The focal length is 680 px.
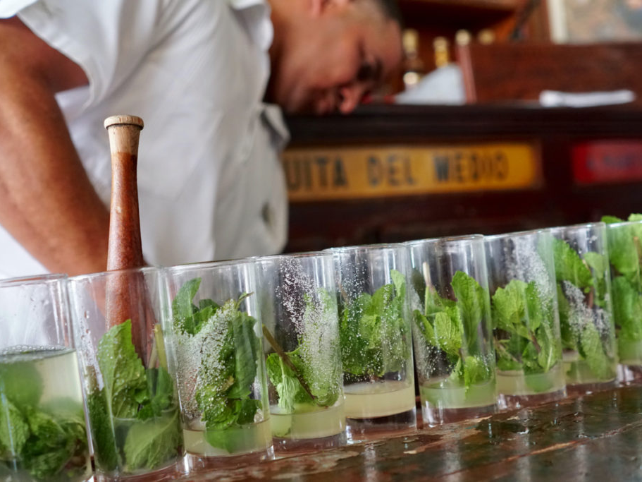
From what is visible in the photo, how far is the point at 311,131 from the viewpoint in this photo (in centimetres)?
182

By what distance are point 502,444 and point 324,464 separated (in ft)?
0.51

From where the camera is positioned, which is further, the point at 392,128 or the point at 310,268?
the point at 392,128

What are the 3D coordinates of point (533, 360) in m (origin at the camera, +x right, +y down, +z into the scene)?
(0.22, 0.12, 0.71)

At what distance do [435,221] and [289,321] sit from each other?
1.49 m

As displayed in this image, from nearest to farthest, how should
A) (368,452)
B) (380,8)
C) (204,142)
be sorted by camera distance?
1. (368,452)
2. (204,142)
3. (380,8)

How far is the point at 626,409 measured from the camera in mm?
670

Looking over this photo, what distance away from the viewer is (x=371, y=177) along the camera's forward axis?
6.34 ft

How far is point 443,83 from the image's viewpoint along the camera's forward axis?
8.61 ft

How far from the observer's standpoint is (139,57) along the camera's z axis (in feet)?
3.61

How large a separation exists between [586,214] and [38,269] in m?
1.80

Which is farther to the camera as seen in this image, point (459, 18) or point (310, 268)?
point (459, 18)

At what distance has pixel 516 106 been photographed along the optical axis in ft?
7.14

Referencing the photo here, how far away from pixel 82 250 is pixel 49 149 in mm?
141

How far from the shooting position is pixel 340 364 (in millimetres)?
608

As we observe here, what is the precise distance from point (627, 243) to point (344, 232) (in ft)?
3.68

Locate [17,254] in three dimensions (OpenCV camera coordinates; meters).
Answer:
(-0.47, 0.02, 1.06)

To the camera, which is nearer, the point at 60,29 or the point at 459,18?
the point at 60,29

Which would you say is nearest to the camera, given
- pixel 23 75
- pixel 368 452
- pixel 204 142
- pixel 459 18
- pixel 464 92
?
pixel 368 452

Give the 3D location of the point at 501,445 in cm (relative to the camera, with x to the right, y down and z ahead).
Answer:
(15, 17, 58)

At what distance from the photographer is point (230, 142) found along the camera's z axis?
1297 mm

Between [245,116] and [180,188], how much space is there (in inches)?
9.7

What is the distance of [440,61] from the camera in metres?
3.50
